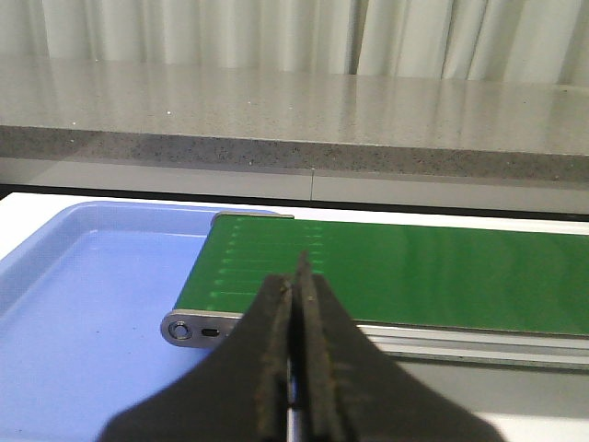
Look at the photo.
the point at [175, 339] / the point at [531, 327] distance (cm):
24.1
the point at [261, 54]-the point at [531, 327] closer to camera:
point at [531, 327]
camera depth of the point at [175, 339] (cm):
30.8
